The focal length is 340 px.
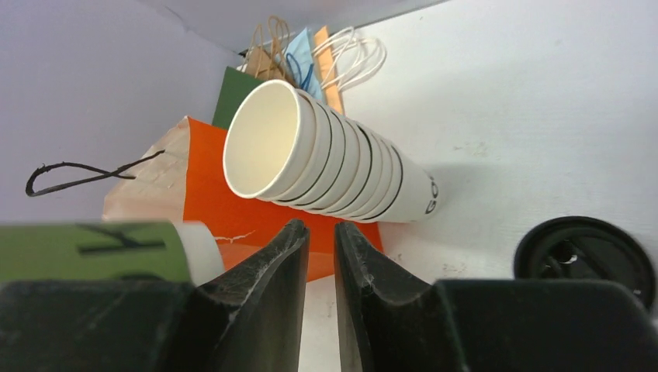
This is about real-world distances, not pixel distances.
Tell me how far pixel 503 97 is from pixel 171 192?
40.5cm

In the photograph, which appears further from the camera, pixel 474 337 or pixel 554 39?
pixel 554 39

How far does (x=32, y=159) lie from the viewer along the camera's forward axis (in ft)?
1.933

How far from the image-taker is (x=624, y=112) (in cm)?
29.6

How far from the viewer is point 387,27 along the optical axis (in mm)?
507

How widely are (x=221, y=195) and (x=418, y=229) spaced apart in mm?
242

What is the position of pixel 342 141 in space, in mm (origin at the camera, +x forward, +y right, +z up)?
(244, 12, 32)

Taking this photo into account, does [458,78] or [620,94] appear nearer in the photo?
[620,94]

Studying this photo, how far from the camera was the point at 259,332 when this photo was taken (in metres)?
0.062

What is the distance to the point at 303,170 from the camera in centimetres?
22.1

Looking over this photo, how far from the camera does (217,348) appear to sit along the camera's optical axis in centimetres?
4.8

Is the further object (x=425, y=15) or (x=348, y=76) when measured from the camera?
(x=348, y=76)

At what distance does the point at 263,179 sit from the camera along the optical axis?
0.247 metres

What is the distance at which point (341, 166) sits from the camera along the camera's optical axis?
0.245m

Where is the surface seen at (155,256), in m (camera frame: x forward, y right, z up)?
(0.119, -0.061, -0.026)

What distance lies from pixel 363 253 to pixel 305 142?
124 mm

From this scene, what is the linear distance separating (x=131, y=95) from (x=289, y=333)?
2.426 feet

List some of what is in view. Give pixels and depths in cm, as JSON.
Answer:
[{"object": "orange bag", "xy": [206, 203], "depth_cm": 26.4}]
